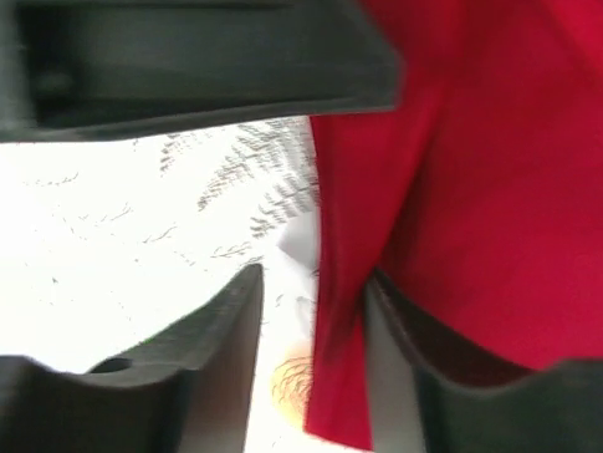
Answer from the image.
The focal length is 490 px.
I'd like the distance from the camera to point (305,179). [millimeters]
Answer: Its depth is about 153 millimeters.
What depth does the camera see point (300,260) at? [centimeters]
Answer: About 16.7 centimeters.
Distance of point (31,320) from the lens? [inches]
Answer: Close to 9.3 inches.
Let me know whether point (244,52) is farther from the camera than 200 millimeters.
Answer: No.
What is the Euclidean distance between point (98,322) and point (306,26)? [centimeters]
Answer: roughly 17.1 centimeters
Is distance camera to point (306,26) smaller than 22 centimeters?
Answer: Yes.
